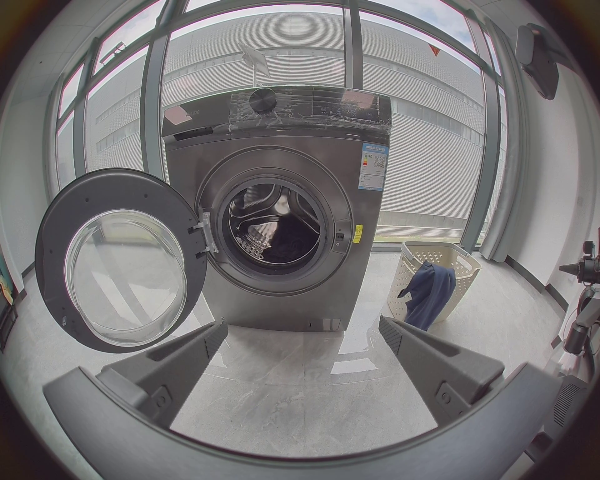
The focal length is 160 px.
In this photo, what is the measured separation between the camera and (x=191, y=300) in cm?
41.1

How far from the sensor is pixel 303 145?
332 millimetres

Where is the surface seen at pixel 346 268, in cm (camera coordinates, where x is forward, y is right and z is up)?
(48.0, 14.2, -8.9)

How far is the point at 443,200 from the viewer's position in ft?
3.818

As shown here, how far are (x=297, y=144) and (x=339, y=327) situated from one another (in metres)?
0.677

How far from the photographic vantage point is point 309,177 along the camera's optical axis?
0.371 meters

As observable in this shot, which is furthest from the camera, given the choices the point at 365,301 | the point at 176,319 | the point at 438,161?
the point at 438,161

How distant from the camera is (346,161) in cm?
34.4

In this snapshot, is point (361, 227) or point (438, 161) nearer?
point (361, 227)

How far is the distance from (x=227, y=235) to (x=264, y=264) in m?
0.167

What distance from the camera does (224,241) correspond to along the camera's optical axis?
45.6 centimetres

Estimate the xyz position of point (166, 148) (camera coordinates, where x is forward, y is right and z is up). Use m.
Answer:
(0.328, -0.364, 0.249)

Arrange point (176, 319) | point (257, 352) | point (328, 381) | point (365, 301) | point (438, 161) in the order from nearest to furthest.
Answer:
point (176, 319), point (328, 381), point (257, 352), point (365, 301), point (438, 161)

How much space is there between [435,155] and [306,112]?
4.521ft

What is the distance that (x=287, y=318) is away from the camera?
59.4 centimetres

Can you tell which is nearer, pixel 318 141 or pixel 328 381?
pixel 318 141

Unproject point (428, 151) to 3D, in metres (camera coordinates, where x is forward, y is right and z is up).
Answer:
(0.988, 1.034, 0.708)

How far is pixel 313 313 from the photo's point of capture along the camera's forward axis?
0.578m

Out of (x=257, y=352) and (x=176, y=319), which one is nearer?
(x=176, y=319)

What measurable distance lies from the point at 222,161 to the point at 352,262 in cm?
45.0

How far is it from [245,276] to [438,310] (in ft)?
2.377

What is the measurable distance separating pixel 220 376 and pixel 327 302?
49.1 cm

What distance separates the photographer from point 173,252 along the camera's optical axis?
0.292 m
